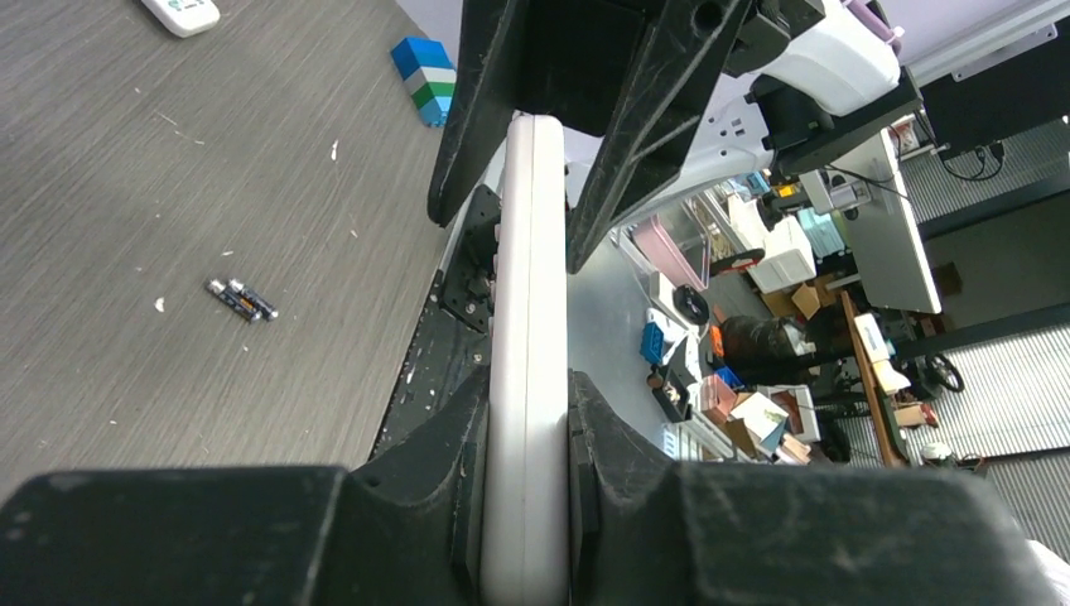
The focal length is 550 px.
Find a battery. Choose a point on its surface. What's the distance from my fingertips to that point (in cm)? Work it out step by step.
Where the fingertips would meet: at (523, 372), depth ≈ 14.9 cm
Battery: at (242, 308), depth ≈ 41.0 cm
Ahead = object depth - fingertip depth = 41.0 - 14.9 = 26.1 cm
Right of the fingertips ≈ -21.8 cm
Down from the fingertips ≈ -1.5 cm
Distance = √(ahead² + right² + down²) = √(26.1² + (-21.8)² + (-1.5)²) = 34.0 cm
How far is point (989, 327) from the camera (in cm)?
354.2
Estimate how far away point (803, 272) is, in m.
4.108
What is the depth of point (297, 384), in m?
0.430
